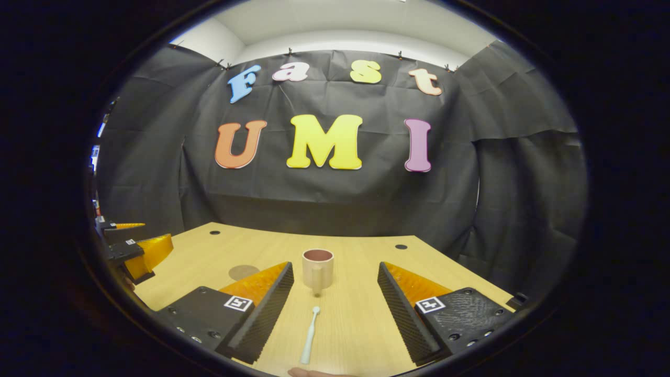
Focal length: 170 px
does the spot at pixel (314,303) exceed 500 mm in distance from the camera
Answer: no
does the spot at pixel (394,184) exceed 300 mm in distance from the camera
Answer: yes
does the spot at pixel (460,100) exceed 320 mm in distance from the camera
Answer: yes
does the spot at pixel (367,265) exceed 260 mm in distance from the camera
Answer: yes
does the spot at pixel (258,183) exceed 1300 mm in distance from the camera
Answer: no
